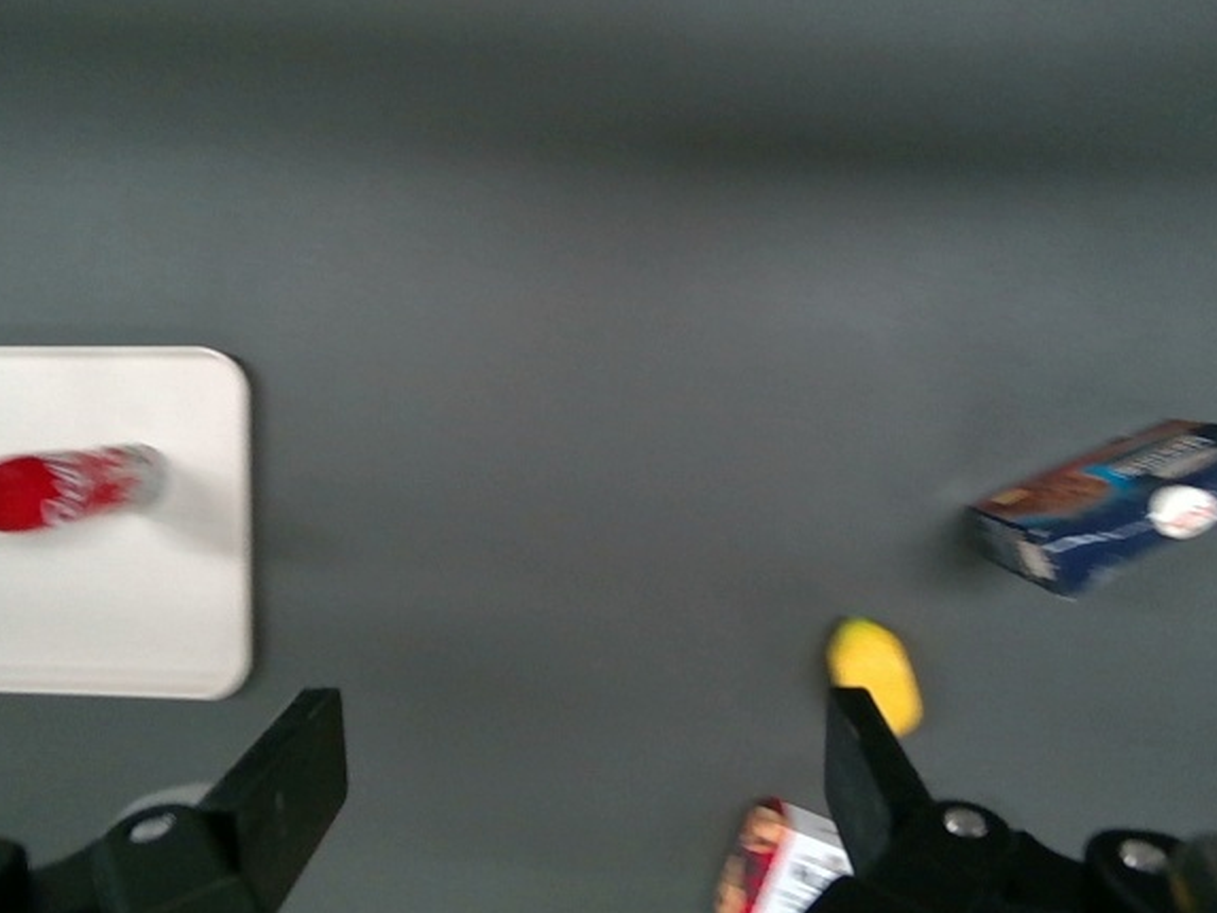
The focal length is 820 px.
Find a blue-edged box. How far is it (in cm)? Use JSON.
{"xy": [1177, 478], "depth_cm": 50.1}
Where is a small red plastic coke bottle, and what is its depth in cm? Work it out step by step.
Position in the image: (49, 489)
Edge pixels: (47, 452), (55, 524)
Apparent size = sqrt((55 - 47)**2 + (524 - 452)**2) = 72 px
Physical size ~ 4.6 cm
Depth = focal length * physical size / apparent size = 820 * 4.6 / 72 = 52.4 cm
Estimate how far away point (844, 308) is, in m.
0.59
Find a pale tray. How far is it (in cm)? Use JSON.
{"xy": [124, 601], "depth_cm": 61.8}
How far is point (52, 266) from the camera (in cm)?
61.5
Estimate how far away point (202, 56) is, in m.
0.60
